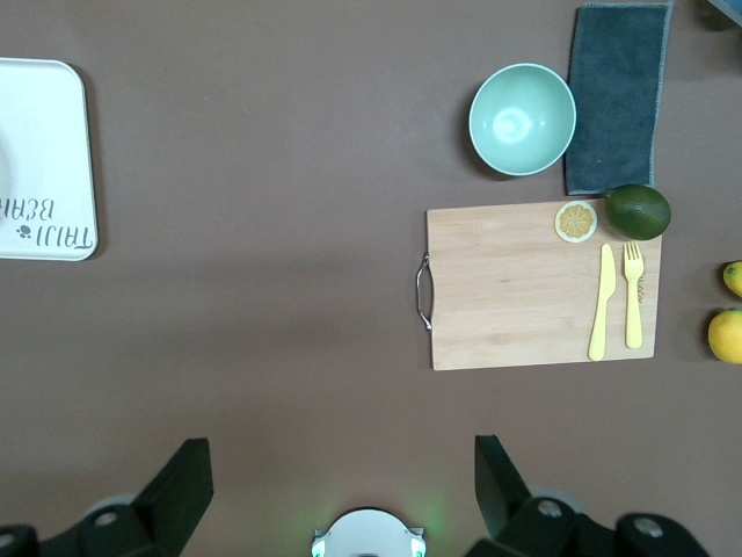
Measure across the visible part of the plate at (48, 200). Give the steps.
Actual size ≈ 26.7 cm
Opposite edges: (48, 60), (48, 259)
Size in the image = 259 - 60 = 199 px
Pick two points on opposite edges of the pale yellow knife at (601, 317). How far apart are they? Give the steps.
Actual size ≈ 16.6 cm
Opposite edges: (596, 360), (610, 247)
Size in the image = sqrt((610 - 596)^2 + (360 - 247)^2) = 114 px
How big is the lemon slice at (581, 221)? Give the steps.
Actual size ≈ 5.8 cm
Opposite edges: (554, 221), (596, 221)
Size in the image = 596 - 554 = 42 px
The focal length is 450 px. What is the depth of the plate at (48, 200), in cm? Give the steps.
Distance = focal length * actual size / size in the image = 450 * 26.7 / 199 = 60.4 cm
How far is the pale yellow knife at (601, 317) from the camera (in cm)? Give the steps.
Distance = focal length * actual size / size in the image = 450 * 16.6 / 114 = 65.5 cm
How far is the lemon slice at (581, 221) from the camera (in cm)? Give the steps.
Distance = focal length * actual size / size in the image = 450 * 5.8 / 42 = 62.1 cm
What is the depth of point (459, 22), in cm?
58.0
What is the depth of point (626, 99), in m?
0.594
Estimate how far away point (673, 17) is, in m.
0.577
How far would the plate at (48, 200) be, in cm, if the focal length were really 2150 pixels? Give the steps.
Distance = focal length * actual size / size in the image = 2150 * 26.7 / 199 = 288.5 cm
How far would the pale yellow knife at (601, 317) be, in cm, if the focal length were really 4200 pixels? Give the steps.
Distance = focal length * actual size / size in the image = 4200 * 16.6 / 114 = 611.6 cm
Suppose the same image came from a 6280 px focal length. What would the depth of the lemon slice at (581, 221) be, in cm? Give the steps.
Distance = focal length * actual size / size in the image = 6280 * 5.8 / 42 = 867.2 cm
